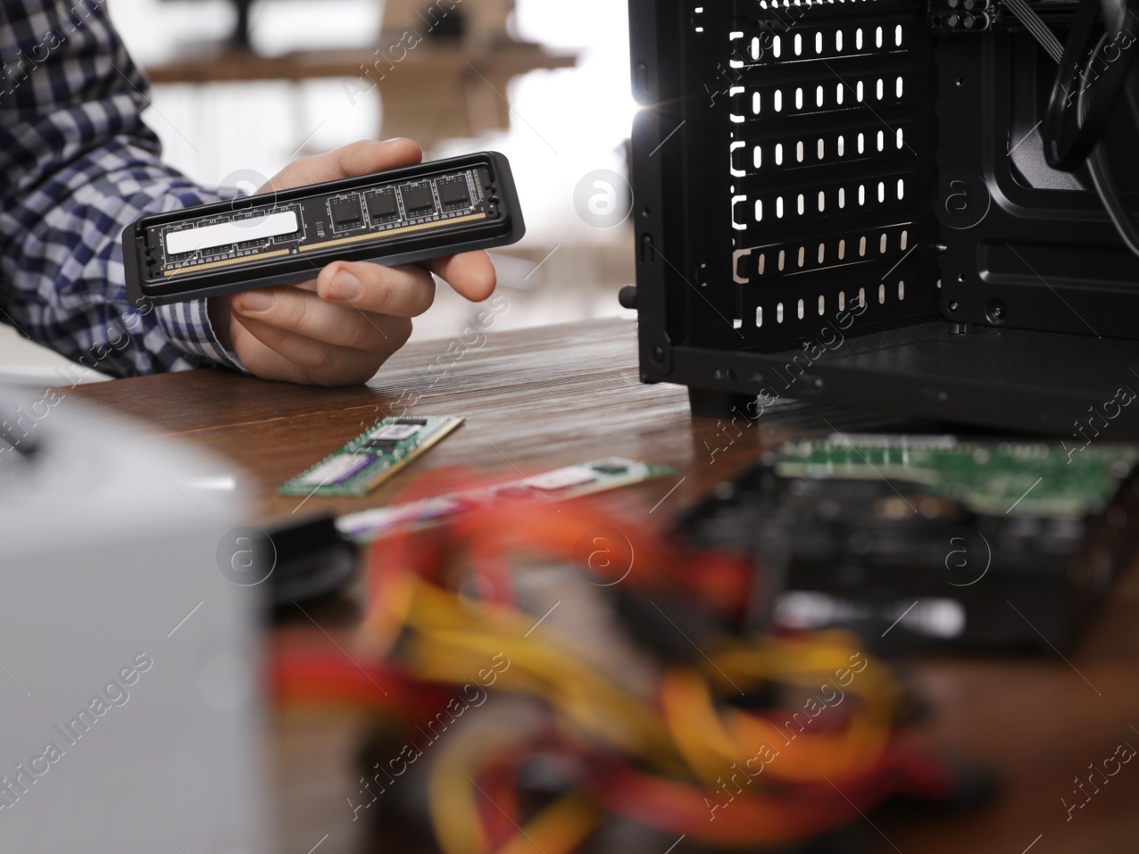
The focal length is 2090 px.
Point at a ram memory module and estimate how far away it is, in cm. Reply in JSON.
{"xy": [322, 228], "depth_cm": 79.0}
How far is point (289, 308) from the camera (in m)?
0.807
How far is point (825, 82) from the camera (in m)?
0.764
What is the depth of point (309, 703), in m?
0.528
